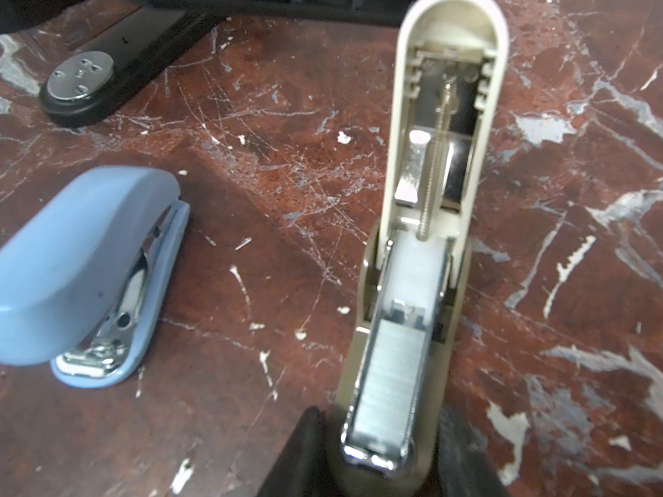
### How far do I shift left or right to line up with the light blue stapler at 74,257? [inches]
3 in to the left

### Is the pointing axis of your fingers within 1.1 in of the beige stapler at 433,199? Answer yes or no.
No

### Robot self-check: advance 0.3 in in gripper direction; still short of the light blue stapler at 74,257? Answer yes or no.
Yes

